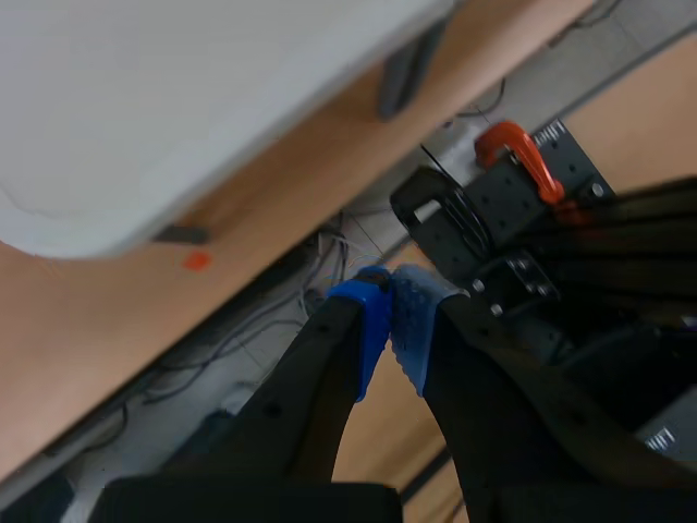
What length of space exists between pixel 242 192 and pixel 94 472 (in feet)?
3.69

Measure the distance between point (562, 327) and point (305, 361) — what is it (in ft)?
1.35

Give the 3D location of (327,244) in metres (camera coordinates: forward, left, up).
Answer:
(1.130, 0.065, 0.067)

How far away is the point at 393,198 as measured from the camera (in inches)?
22.40

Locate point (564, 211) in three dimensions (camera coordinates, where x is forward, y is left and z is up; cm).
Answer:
(37.7, -18.8, 5.1)

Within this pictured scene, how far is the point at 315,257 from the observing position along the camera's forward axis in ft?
3.71

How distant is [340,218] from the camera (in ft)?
3.69

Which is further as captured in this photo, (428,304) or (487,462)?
(428,304)

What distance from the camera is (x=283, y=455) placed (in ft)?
0.20

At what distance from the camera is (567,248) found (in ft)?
1.03

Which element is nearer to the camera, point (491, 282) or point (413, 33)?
point (413, 33)

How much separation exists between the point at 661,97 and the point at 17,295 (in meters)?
0.70

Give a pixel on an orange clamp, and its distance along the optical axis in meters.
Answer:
[512, 147], 0.425 meters

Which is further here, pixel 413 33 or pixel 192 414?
pixel 192 414

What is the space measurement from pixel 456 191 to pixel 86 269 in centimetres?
38.1

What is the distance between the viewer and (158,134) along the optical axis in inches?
8.48

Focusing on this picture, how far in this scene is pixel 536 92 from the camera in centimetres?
115.6

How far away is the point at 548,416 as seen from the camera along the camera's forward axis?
67mm
